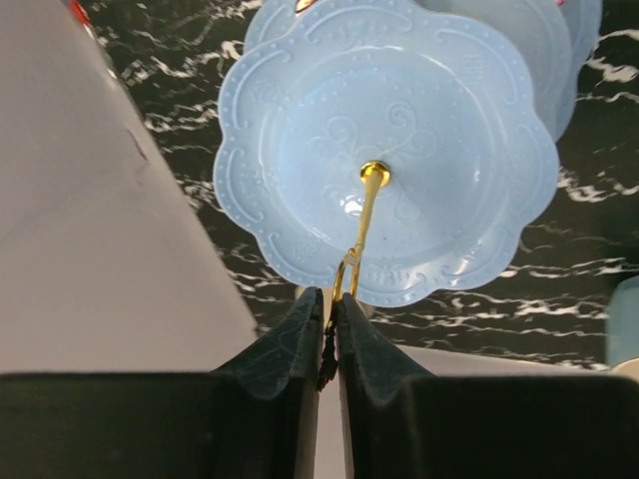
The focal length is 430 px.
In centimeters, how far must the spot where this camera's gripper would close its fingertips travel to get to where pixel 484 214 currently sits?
8.6

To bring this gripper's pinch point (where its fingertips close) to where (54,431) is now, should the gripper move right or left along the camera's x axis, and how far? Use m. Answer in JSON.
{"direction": "left", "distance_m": 0.022}

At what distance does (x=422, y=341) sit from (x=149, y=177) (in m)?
0.445

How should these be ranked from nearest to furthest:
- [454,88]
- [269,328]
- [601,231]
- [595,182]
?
[454,88] < [595,182] < [601,231] < [269,328]

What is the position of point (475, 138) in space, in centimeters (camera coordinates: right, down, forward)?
(6.4, -4.1, 17.3)

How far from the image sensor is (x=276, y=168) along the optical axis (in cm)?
21.3

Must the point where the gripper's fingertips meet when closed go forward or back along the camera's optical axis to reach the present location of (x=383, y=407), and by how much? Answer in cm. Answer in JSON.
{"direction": "back", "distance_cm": 10.7}

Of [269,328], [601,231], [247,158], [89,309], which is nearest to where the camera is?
[247,158]

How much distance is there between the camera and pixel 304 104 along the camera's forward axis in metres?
0.190

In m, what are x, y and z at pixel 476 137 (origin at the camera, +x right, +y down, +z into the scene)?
(0.064, -0.041, 0.173)

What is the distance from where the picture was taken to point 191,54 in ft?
1.531

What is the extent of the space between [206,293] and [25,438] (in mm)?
688

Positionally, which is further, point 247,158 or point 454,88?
point 247,158

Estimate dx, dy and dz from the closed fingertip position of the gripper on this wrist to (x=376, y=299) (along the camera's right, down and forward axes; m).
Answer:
(0.028, 0.014, 0.085)

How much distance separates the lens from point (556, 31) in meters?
0.226

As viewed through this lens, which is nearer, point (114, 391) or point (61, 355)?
point (114, 391)

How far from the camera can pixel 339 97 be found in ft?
0.601

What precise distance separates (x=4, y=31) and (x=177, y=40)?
17.7 cm

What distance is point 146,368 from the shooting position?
60.9 centimetres

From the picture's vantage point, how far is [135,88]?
534 millimetres

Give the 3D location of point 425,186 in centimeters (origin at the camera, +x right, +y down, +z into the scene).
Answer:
(4.8, -2.4, 19.4)

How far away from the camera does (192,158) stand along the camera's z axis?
1.868 feet

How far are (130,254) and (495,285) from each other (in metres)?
0.468

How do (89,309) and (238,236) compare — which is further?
(238,236)

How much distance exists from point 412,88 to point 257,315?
2.044ft

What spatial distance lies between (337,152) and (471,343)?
1.463 feet

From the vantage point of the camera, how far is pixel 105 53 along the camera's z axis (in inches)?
20.45
